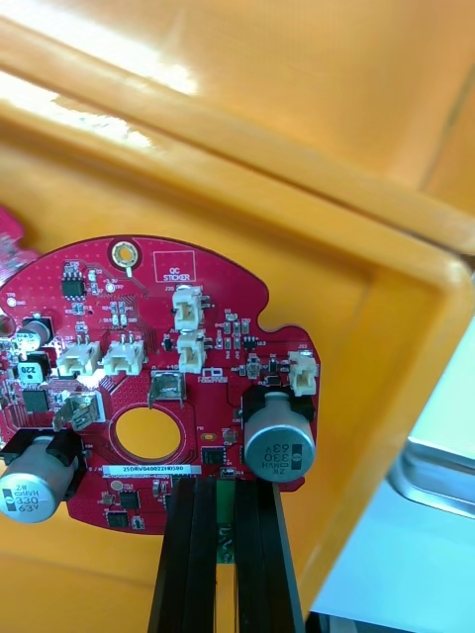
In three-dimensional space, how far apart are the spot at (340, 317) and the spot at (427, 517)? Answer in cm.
About 18.1 cm.

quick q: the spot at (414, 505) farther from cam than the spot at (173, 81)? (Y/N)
Y.

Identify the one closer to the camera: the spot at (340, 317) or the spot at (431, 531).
The spot at (340, 317).

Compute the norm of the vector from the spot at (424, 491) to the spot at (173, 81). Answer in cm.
About 28.7 cm.

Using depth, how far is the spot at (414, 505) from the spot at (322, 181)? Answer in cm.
About 25.7 cm.

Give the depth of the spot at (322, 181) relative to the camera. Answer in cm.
About 15.3 cm.

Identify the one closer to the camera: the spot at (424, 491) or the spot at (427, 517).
The spot at (424, 491).

